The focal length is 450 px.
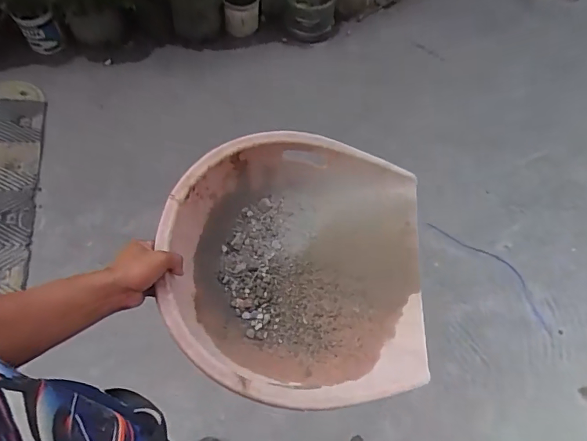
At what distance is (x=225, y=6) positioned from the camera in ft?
6.908

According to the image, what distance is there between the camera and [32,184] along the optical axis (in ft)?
5.698

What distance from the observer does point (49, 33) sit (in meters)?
2.072

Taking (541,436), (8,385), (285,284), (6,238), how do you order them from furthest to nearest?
(6,238)
(541,436)
(285,284)
(8,385)

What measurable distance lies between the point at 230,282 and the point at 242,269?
0.102 feet

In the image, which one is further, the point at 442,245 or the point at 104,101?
the point at 104,101

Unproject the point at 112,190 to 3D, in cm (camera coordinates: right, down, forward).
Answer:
(-72.0, -12.1, 177.9)

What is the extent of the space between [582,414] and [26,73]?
2573mm

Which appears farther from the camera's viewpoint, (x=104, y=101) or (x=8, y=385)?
(x=104, y=101)

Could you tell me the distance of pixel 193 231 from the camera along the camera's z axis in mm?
726

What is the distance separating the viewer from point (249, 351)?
0.713 m

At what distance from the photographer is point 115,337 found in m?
1.347

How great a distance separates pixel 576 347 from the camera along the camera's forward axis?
1530 mm

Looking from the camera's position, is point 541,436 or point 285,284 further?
point 541,436

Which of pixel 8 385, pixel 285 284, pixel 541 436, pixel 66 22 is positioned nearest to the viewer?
pixel 8 385

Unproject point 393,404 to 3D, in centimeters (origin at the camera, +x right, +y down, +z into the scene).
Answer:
(30.8, 56.4, 137.6)

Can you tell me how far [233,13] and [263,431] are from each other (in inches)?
71.06

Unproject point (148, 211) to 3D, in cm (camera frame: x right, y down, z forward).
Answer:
(-56.0, -3.5, 173.3)

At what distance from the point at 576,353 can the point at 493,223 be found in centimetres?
53.6

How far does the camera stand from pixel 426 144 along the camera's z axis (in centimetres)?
201.3

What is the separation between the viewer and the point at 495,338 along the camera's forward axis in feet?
5.060

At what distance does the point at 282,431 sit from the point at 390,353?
816 millimetres

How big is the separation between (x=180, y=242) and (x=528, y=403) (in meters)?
1.309
